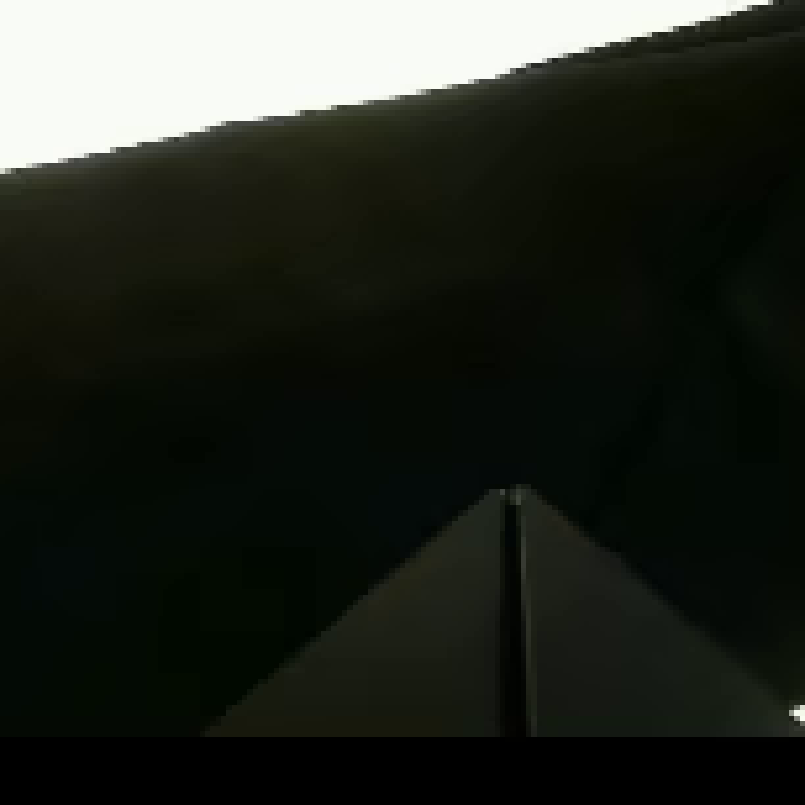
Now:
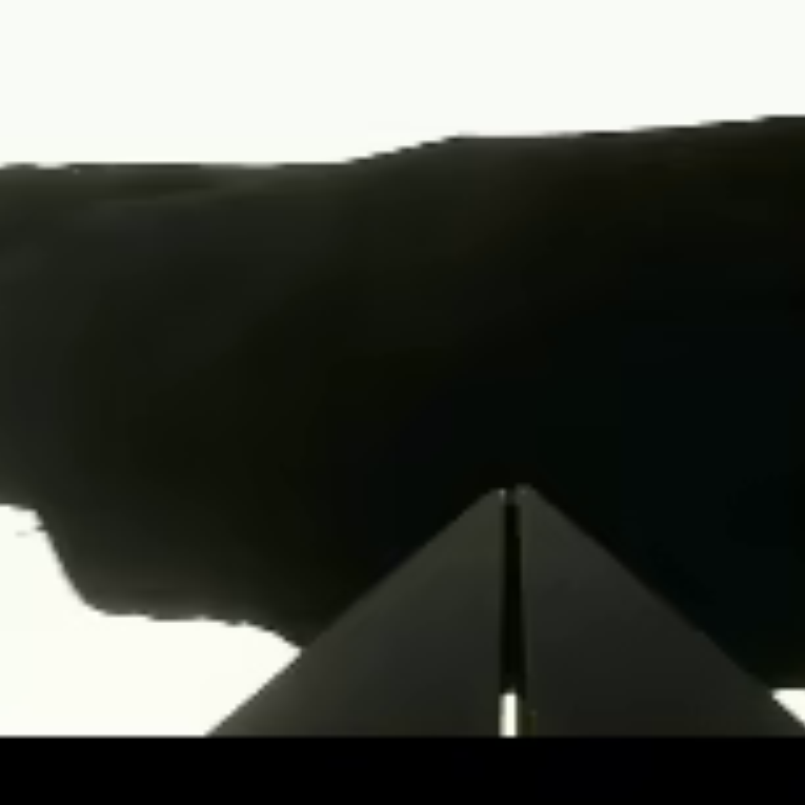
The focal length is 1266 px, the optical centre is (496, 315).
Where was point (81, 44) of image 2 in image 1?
[347, 74]
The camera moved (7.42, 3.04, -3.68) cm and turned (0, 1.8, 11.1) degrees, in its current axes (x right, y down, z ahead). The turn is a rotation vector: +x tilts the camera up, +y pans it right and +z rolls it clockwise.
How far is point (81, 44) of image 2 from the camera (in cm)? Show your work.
In image 1: (347, 74)
Lens distortion: small
Without the rotation = (347, 74) rotated by (0, -1.8, -11.1) degrees = (263, 110)
Disparity in x = 263 - 81 = 182 px
Pixels from centre = 263 - 496 = -233 px
Depth = (focal length · move right - pixels from centre · move ahead) / disparity = (1266 · 7.42 - (-233) · (-3.68)) / 182 = (9393.72 - 857.44) / 182 = 8536.28 / 182 = 46.9 cm
